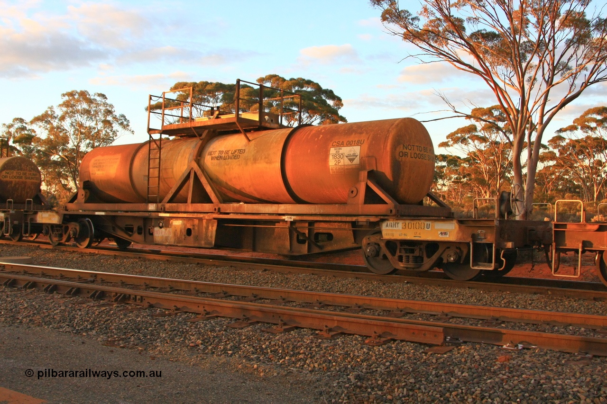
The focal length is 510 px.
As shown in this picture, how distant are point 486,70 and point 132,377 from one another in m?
20.1

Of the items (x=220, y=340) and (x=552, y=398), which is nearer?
(x=552, y=398)

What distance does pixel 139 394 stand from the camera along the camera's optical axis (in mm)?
4316

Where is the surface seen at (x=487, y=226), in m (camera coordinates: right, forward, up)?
(3.08, 8.55, -0.40)

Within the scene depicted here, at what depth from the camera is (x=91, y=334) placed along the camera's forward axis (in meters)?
6.20

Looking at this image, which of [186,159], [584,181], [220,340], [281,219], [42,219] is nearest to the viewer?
[220,340]

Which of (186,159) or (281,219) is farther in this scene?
(186,159)

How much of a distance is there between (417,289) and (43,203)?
17136mm

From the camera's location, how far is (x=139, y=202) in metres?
14.8

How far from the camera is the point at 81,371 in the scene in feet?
15.9

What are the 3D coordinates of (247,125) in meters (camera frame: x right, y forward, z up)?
(-1.32, 12.12, 1.81)

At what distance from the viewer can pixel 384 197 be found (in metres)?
9.25

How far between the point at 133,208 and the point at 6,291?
5.13m

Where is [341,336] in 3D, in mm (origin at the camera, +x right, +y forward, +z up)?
(439, 5887, -1547)

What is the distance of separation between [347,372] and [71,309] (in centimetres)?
455

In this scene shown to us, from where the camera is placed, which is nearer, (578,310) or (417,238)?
(578,310)

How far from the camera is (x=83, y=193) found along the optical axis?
50.9ft

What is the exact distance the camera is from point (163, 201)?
13023mm

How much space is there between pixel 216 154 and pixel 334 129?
3207 millimetres

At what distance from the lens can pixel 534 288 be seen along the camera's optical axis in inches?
342

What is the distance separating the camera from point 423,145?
9938 millimetres

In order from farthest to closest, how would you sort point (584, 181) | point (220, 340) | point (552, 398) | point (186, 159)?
1. point (584, 181)
2. point (186, 159)
3. point (220, 340)
4. point (552, 398)

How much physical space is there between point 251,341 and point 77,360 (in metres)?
1.80
